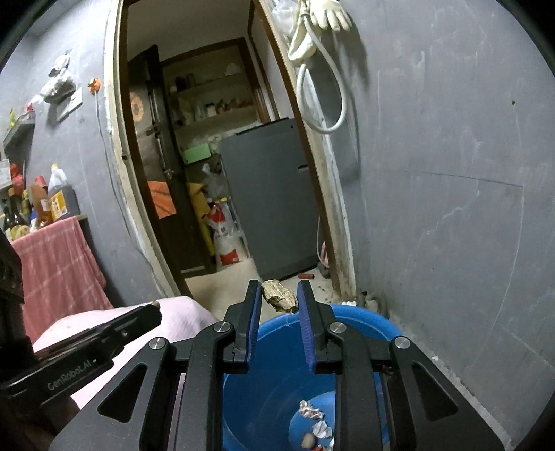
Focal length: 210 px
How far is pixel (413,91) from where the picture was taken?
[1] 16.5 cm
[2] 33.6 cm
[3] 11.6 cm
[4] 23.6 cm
2
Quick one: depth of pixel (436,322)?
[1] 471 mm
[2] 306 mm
1
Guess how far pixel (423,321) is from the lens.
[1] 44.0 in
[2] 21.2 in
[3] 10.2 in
2
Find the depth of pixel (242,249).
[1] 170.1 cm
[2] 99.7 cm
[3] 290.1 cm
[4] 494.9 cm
1
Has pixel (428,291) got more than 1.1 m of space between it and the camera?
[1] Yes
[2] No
2
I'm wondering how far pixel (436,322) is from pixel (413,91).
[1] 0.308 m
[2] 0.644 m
2
